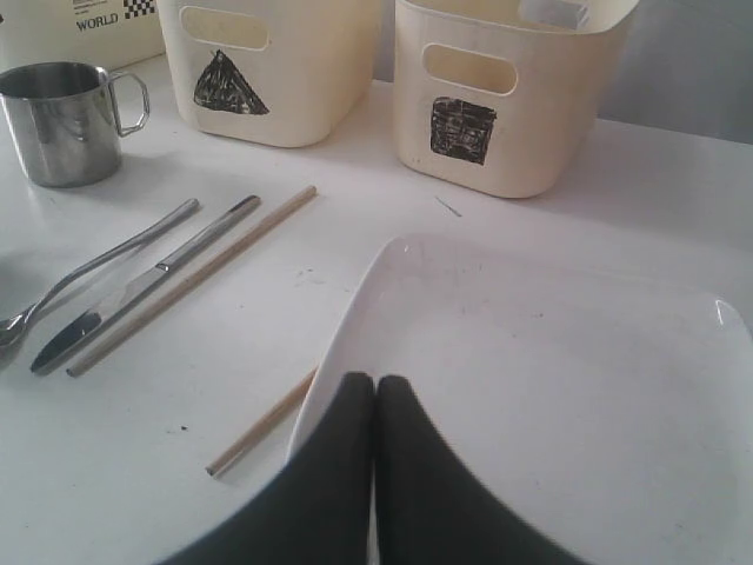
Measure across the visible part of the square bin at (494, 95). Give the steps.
Physical size ≈ 17.6 cm
Opposite edges: (393, 99), (600, 99)
Size in pixels = 600 − 393 = 207 px
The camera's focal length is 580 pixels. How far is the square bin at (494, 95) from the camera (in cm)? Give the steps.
Depth = focal length × physical size ÷ size in pixels = 580 × 17.6 ÷ 207 = 49.3 cm
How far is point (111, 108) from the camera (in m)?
0.51
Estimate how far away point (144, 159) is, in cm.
55.2
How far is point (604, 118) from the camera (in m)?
0.74
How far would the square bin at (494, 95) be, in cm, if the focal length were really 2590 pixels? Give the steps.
Depth = focal length × physical size ÷ size in pixels = 2590 × 17.6 ÷ 207 = 220.2 cm
